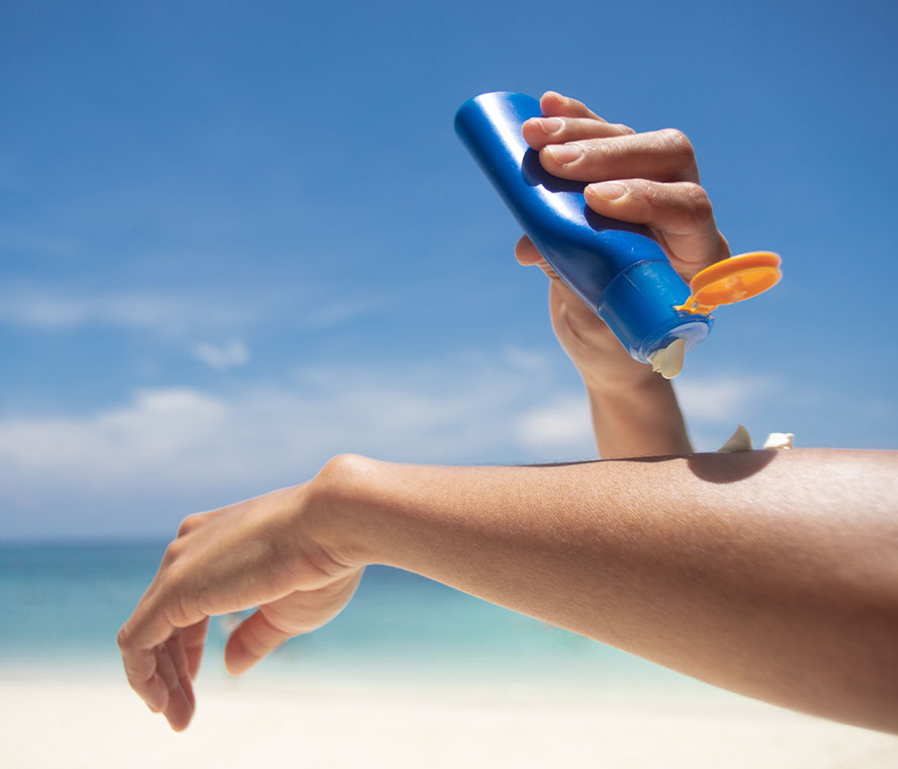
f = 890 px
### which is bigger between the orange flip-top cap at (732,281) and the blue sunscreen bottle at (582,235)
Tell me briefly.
Larger one: the blue sunscreen bottle.

